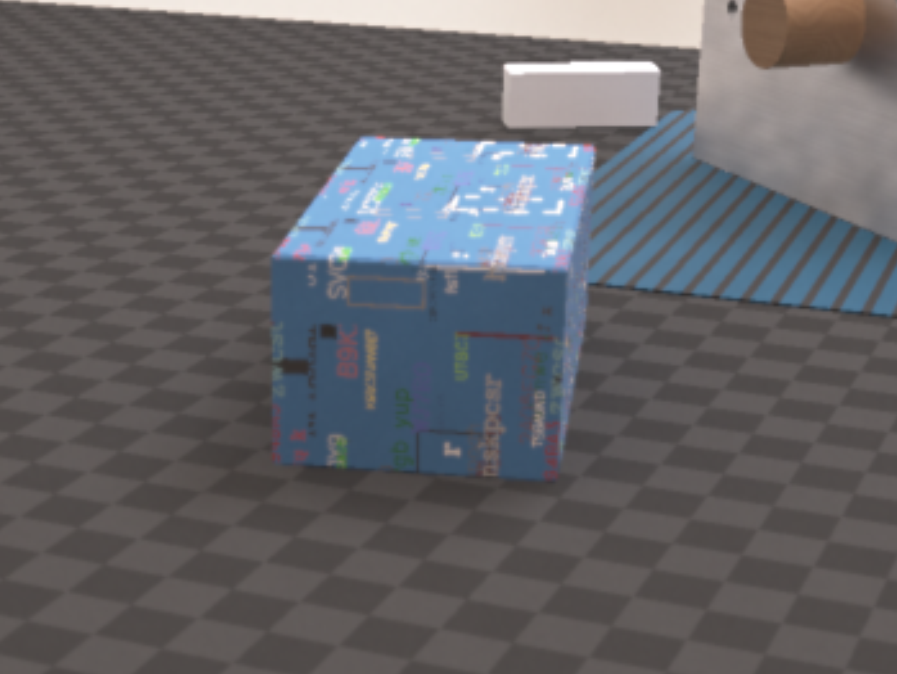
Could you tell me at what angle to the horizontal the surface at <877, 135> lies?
90°

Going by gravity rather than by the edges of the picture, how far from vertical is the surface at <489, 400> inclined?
0°

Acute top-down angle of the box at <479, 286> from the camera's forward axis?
6°

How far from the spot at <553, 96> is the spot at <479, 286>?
38.9 cm

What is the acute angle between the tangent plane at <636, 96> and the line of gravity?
0°

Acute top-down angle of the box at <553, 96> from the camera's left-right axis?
8°

